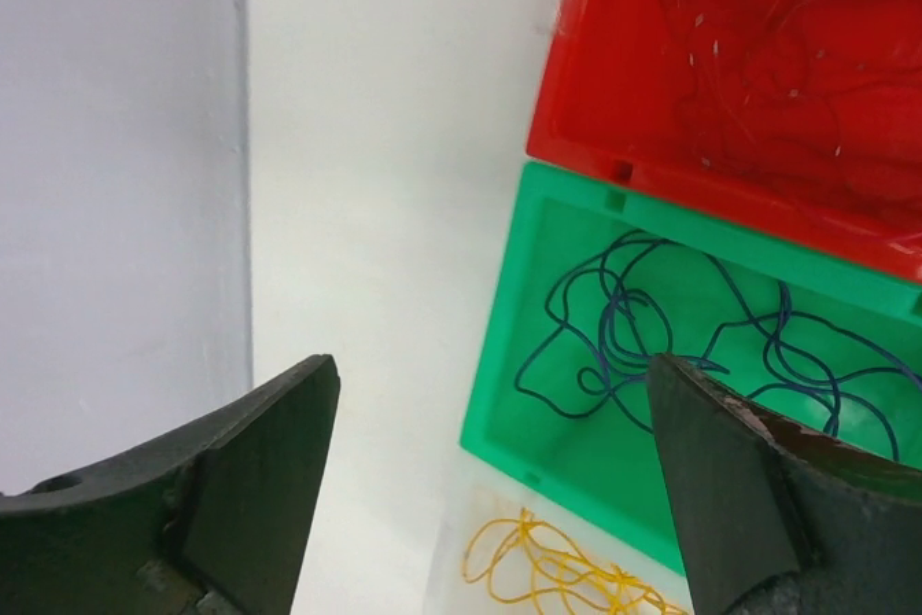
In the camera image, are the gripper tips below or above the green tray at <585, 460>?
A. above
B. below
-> A
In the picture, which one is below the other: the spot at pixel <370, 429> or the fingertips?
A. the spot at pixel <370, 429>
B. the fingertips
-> A
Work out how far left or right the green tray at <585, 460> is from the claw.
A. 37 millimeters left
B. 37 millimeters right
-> B
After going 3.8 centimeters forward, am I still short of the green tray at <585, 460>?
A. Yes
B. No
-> B
